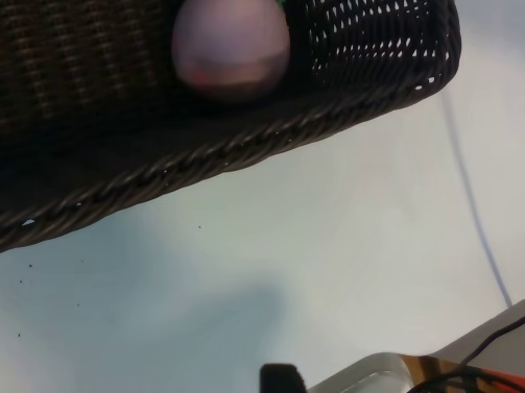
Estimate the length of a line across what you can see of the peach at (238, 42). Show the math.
Physical size ≈ 6.9 cm
Opposite edges: (171, 42), (289, 42)
Size in pixels = 289 − 171 = 118 px
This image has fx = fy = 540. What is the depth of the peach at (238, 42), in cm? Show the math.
Distance = focal length × physical size ÷ size in pixels = 540 × 6.9 ÷ 118 = 31.6 cm
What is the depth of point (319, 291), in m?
0.39
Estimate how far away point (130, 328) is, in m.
0.33
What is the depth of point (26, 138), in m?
0.30
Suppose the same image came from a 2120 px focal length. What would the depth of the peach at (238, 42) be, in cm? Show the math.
Distance = focal length × physical size ÷ size in pixels = 2120 × 6.9 ÷ 118 = 124.0 cm
